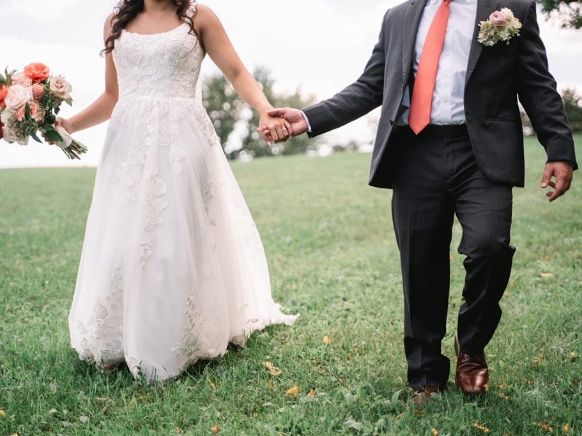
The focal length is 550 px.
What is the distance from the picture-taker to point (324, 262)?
7.71m

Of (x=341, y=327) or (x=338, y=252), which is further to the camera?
(x=338, y=252)

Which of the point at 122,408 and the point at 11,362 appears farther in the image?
the point at 11,362

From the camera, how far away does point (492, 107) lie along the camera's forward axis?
128 inches

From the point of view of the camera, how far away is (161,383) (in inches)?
150

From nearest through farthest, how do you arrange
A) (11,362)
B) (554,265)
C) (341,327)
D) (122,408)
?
1. (122,408)
2. (11,362)
3. (341,327)
4. (554,265)

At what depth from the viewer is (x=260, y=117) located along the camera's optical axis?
3.94 m

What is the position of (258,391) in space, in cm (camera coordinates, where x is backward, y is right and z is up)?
(-372, -22, -118)

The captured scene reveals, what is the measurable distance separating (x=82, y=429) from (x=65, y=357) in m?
1.11

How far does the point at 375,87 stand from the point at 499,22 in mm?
946

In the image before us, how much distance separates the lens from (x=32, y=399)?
362 cm

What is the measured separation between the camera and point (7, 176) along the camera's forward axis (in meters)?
22.2

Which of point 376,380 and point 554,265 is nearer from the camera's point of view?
point 376,380

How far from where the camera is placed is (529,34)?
3.28m

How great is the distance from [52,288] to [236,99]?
53.3 m

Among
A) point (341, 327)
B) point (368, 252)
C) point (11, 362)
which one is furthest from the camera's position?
point (368, 252)

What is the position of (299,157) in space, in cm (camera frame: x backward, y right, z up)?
(-2652, 43, 291)

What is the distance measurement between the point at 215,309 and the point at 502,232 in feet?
6.88

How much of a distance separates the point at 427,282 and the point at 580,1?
297cm

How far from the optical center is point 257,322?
477 centimetres

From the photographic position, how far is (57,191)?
17054 millimetres

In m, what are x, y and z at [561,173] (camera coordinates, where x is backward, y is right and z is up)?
(-3.25, 1.59, 0.26)

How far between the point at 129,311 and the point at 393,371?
195 centimetres
